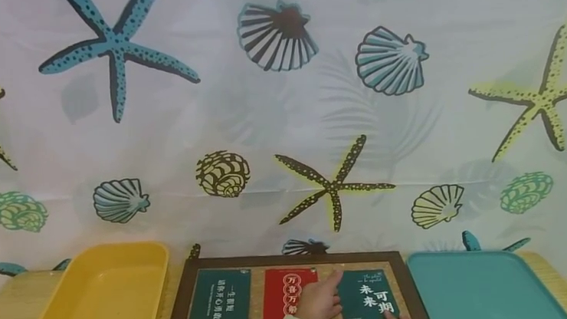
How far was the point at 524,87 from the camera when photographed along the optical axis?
53.3 centimetres

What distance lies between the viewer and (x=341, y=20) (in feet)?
1.55

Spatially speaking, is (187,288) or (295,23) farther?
(187,288)

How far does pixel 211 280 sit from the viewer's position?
0.66 metres

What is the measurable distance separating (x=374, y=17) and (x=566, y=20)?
0.792 ft

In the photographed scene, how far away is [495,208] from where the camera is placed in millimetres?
662

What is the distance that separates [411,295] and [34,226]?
643mm

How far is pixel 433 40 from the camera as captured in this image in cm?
49.4

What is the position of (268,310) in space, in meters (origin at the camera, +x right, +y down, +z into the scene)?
(-0.023, 0.268, 0.602)

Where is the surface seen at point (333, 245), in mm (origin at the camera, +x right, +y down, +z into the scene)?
(93, 177, 698)

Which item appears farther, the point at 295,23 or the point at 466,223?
the point at 466,223

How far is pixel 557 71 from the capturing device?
51.6 cm

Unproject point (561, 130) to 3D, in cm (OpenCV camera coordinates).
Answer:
(42.0, -4.8, 57.3)

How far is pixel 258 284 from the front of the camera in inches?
25.49

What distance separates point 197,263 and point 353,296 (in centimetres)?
28.5

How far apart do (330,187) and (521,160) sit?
30.7 centimetres

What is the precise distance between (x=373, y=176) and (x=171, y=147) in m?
0.32

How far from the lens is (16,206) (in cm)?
62.5

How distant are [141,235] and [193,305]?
16.7 cm

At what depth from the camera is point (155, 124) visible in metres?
0.54

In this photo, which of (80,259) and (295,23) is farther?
(80,259)
